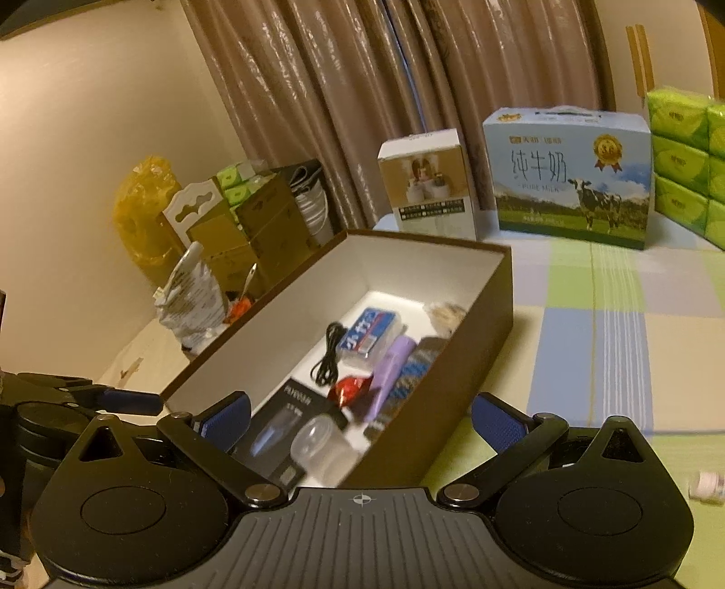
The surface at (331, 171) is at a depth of 1.52 m.
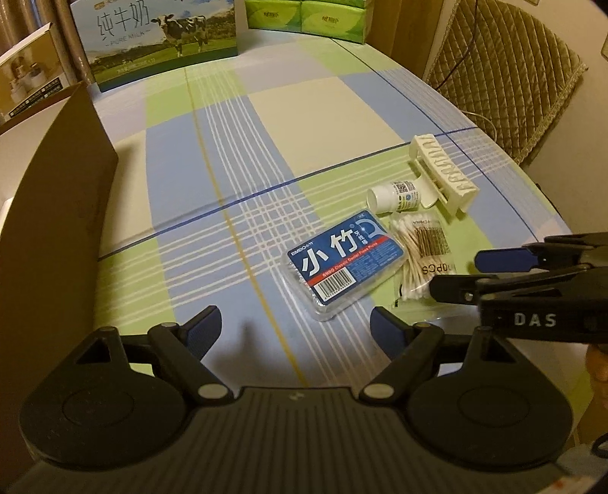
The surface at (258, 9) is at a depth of 0.45 m.
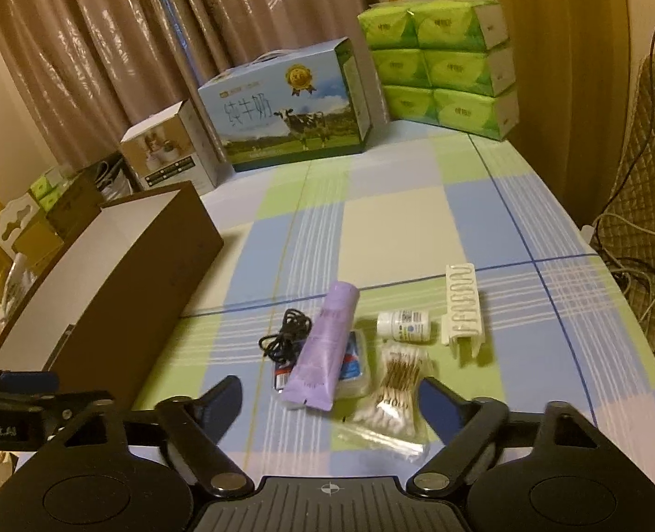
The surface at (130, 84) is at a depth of 1.27 m.
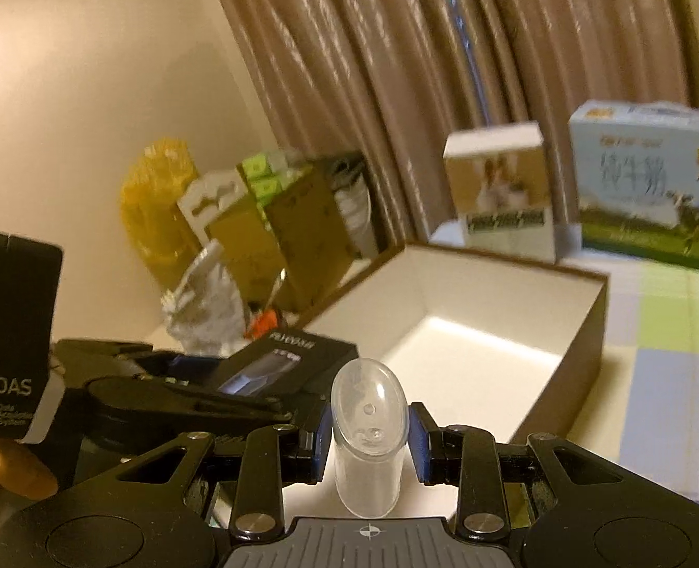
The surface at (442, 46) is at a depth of 1.20 m.
